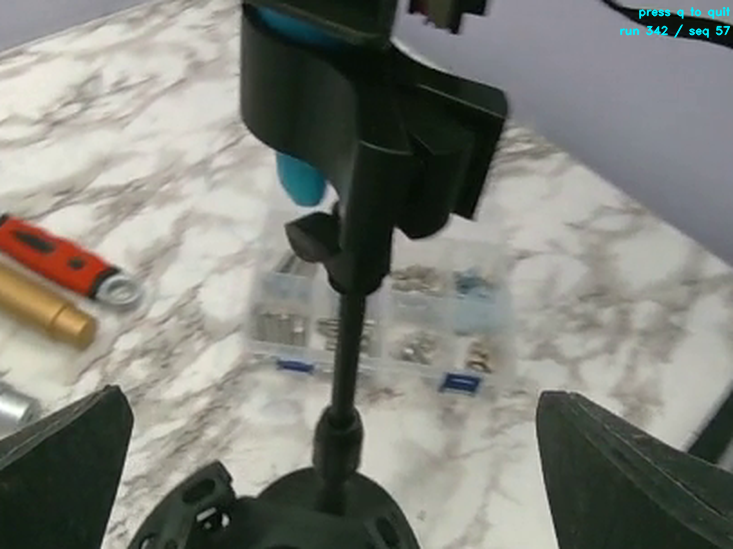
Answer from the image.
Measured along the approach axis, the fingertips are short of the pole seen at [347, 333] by 93 mm.
